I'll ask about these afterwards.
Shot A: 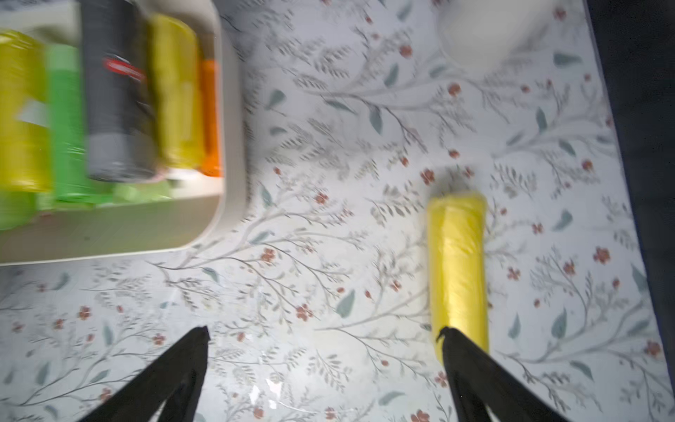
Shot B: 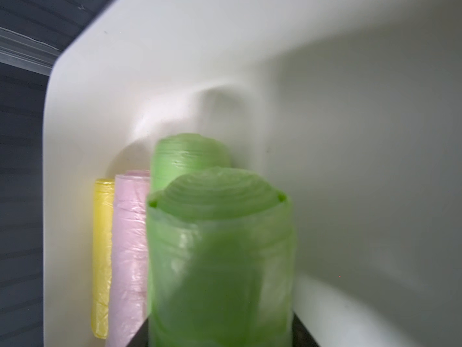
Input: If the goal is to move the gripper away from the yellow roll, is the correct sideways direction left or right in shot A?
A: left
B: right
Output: A
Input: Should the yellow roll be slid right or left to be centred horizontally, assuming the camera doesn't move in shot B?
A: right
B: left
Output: A
